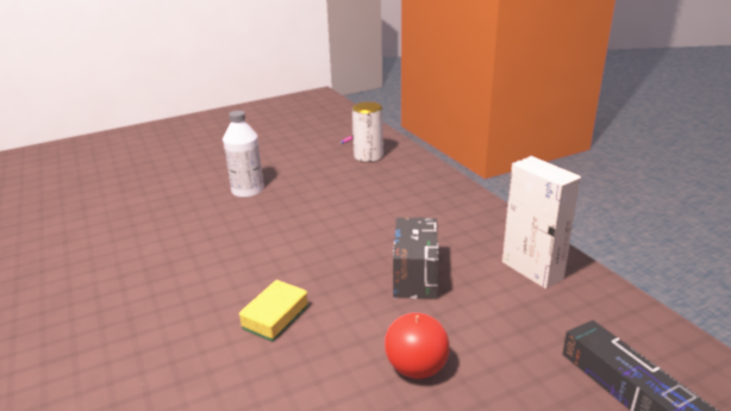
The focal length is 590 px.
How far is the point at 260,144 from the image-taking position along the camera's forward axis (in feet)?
4.680

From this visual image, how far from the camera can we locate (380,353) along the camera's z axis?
79.5cm

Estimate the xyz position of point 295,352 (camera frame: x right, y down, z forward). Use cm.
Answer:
(-9.6, 20.1, 80.0)

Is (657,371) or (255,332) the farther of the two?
(255,332)

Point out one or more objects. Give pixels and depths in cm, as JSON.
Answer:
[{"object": "sponge", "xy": [274, 310], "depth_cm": 82.9}, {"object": "box", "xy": [650, 393], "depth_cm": 67.7}, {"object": "bottle", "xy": [243, 157], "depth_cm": 115.3}]

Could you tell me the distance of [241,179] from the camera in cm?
117.6

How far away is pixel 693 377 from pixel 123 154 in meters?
1.239

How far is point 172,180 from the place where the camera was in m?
1.271

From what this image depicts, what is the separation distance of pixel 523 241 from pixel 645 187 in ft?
6.040

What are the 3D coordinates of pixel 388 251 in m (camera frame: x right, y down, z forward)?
(0.039, 0.079, 1.006)

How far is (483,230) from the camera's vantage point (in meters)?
1.058

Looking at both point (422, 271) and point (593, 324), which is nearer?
point (593, 324)

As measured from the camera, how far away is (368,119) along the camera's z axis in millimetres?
1263

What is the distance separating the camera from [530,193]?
87.5 centimetres

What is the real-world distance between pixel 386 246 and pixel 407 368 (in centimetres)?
32.7

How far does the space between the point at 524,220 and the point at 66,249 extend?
799 mm

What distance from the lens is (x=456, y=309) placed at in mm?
872
